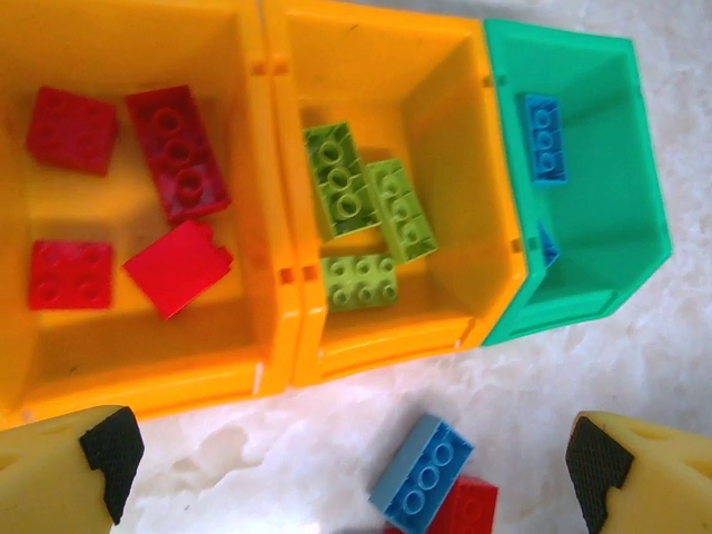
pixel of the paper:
No paper in this image
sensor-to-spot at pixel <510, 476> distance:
12.0 in
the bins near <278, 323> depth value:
7.0 in
